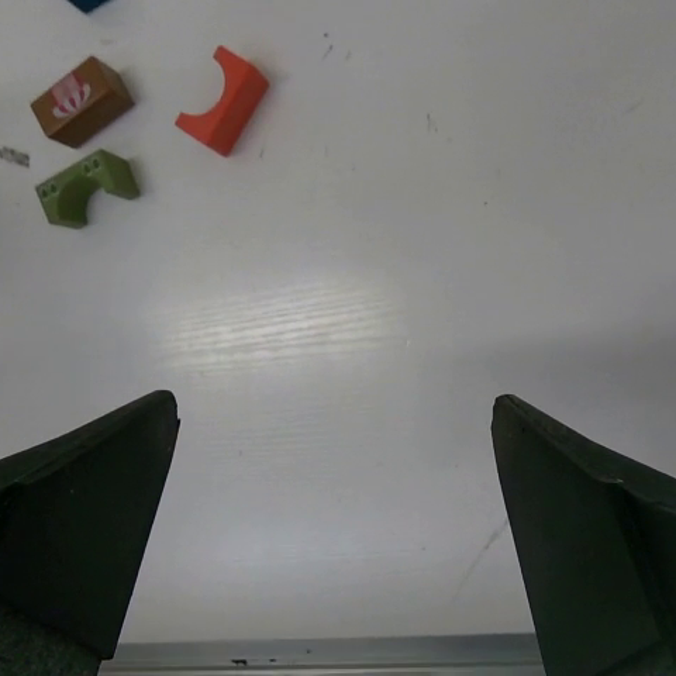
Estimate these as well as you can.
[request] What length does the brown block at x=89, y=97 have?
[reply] 6.5 cm.
